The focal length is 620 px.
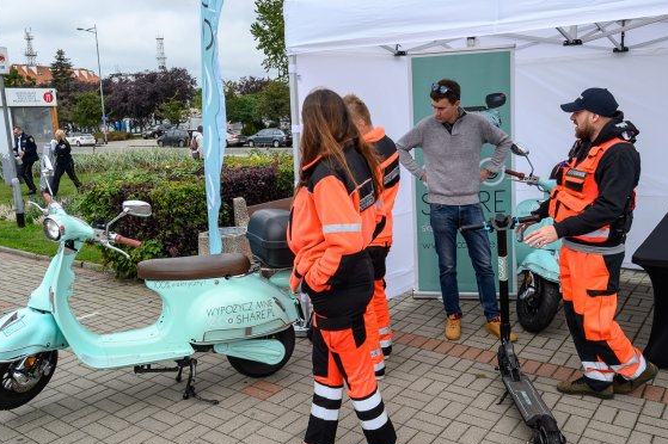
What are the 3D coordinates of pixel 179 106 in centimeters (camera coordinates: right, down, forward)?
(-1341, -1002, 5415)

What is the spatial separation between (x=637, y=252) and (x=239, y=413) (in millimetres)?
2661

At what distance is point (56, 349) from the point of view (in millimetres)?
3719

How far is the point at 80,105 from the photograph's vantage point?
5759cm

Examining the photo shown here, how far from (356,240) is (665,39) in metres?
4.66

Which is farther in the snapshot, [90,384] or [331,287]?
[90,384]

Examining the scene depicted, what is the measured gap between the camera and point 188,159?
9.82 metres

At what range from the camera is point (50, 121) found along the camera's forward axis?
2993 cm

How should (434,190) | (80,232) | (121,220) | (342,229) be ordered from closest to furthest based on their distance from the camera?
(342,229), (80,232), (434,190), (121,220)

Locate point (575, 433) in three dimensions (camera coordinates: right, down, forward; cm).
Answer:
(132, 116, 341)

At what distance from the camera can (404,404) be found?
3.85 m

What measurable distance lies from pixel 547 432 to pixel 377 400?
907 millimetres

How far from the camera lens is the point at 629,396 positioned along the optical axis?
3.82m

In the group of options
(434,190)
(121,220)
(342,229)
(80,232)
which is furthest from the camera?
(121,220)

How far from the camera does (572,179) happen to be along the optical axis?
357 centimetres

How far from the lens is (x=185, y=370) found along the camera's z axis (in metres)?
4.49

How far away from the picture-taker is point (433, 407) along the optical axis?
3782 millimetres

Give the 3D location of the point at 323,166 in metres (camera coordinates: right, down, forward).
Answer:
(-0.05, -0.24, 2.74)

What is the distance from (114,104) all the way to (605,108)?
6802 centimetres

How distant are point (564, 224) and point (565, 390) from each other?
113 centimetres

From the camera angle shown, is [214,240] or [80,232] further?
[214,240]

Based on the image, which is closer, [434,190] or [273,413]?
[273,413]

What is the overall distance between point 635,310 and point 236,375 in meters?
3.40
